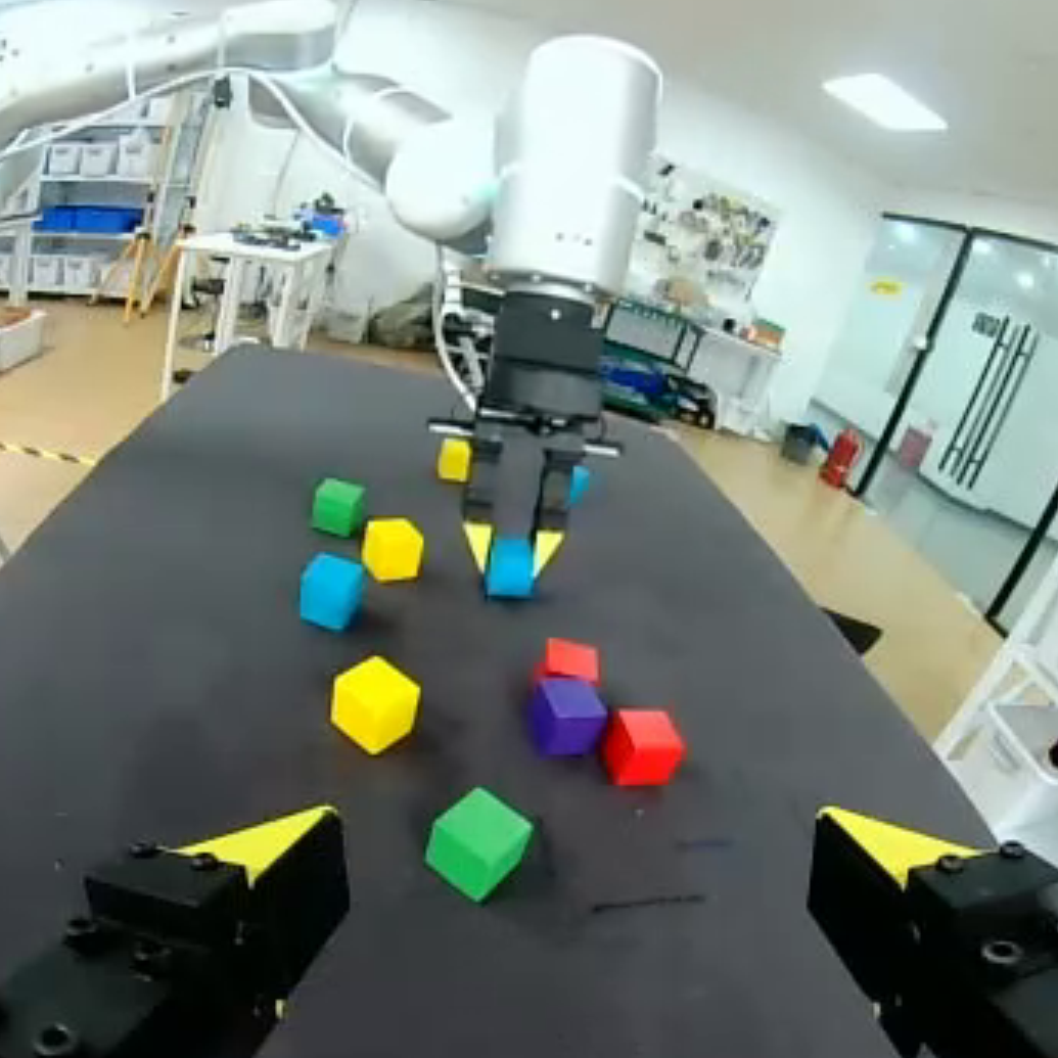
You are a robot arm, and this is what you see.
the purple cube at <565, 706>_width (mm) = 41
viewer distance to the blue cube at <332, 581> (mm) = 350
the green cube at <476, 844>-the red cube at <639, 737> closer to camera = green cube
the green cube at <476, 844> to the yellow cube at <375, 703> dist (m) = 0.086
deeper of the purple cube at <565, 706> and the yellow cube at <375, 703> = purple cube
